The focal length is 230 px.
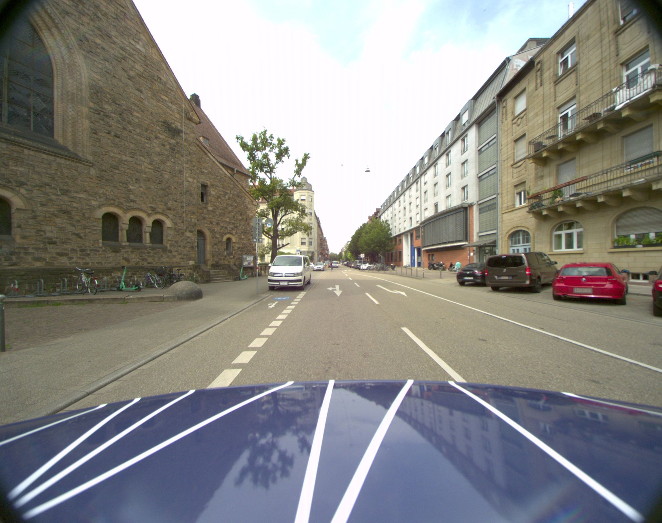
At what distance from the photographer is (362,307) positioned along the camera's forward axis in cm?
831

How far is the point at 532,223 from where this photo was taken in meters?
17.0

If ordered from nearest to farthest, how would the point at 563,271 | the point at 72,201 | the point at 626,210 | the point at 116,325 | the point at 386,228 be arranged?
the point at 116,325 → the point at 563,271 → the point at 72,201 → the point at 626,210 → the point at 386,228

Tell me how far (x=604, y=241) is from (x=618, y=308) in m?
6.98

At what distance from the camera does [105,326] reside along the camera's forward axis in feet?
19.6

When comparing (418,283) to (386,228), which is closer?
(418,283)

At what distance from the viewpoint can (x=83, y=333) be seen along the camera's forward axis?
527 cm

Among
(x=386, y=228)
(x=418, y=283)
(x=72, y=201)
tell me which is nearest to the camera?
(x=72, y=201)

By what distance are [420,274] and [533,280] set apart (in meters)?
15.5

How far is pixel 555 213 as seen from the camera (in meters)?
14.4

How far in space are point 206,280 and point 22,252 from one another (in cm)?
699

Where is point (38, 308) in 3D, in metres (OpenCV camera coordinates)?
(-8.64, 1.31, 6.85)

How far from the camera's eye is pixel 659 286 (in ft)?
19.8

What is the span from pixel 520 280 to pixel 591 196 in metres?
6.46

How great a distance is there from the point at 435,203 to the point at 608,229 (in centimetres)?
2242

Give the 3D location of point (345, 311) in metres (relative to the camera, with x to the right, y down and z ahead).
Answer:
(0.43, 1.57, 7.72)

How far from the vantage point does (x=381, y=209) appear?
2912 inches

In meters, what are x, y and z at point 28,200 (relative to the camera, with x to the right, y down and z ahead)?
(-11.70, -2.45, 8.95)

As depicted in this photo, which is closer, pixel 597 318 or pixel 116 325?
pixel 116 325

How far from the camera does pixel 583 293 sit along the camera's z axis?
311 inches

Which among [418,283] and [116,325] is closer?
[116,325]

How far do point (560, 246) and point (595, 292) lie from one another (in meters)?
9.95

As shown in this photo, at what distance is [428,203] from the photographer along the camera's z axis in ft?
118
